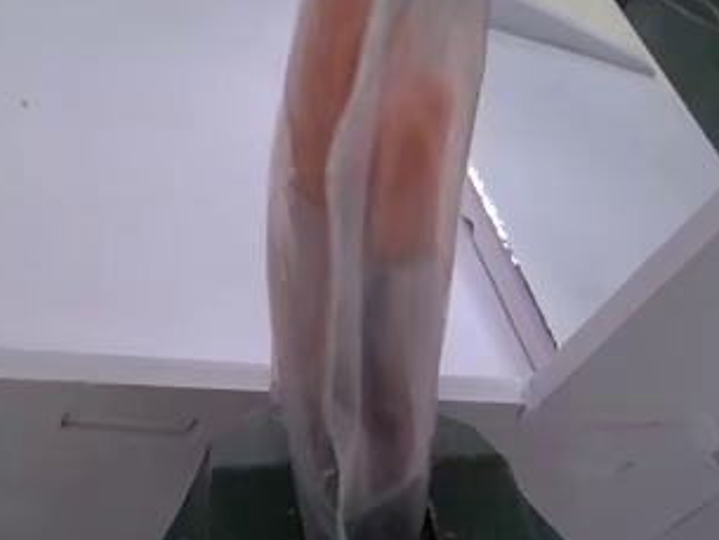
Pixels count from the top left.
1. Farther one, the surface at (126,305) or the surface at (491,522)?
surface at (126,305)
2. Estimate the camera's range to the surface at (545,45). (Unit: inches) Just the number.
12.1
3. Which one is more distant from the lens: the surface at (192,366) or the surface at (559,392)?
surface at (559,392)
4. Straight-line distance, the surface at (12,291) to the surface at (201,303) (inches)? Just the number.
1.1
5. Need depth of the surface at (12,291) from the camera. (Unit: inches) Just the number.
4.8
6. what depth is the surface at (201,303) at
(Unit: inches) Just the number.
5.5
